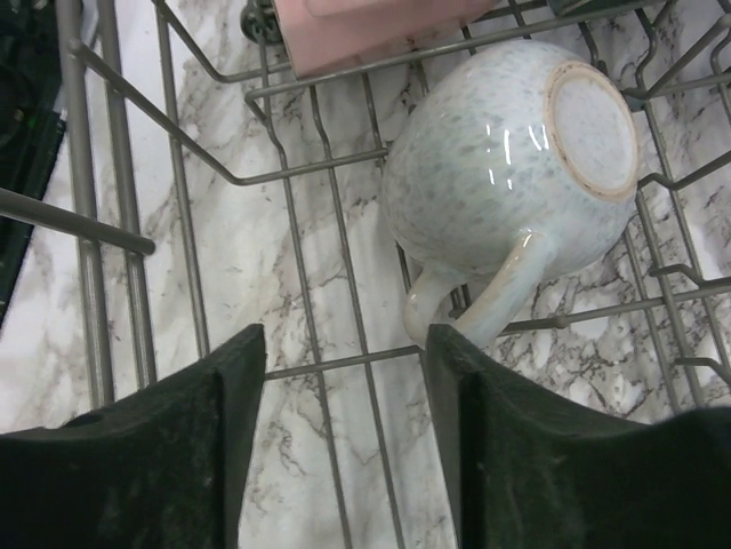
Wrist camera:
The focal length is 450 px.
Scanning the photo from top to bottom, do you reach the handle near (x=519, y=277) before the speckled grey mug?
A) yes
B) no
B) no
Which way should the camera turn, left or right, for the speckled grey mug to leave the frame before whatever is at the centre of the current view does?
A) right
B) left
B) left
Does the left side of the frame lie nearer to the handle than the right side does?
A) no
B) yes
A) no
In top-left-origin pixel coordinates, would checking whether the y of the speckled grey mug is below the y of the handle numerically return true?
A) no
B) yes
B) yes
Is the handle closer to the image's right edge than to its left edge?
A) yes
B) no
A) yes
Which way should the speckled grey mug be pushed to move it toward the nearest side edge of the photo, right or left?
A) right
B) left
A) right
